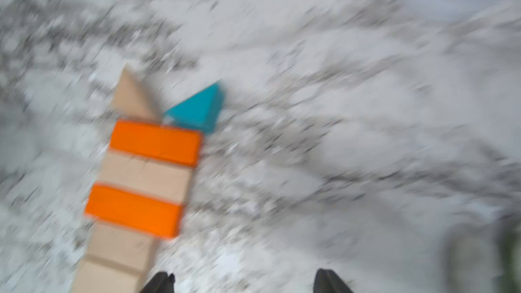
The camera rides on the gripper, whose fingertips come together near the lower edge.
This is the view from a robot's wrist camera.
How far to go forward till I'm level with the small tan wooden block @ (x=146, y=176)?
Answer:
11.5 cm.
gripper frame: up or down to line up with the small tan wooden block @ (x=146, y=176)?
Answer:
Down.
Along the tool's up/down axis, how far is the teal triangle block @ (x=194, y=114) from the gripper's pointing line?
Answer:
2.7 cm up.
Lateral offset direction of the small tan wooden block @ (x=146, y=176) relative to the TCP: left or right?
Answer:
Left.
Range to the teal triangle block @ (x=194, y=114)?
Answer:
20.0 cm.
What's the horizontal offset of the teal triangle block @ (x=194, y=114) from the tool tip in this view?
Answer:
3.8 cm to the left.
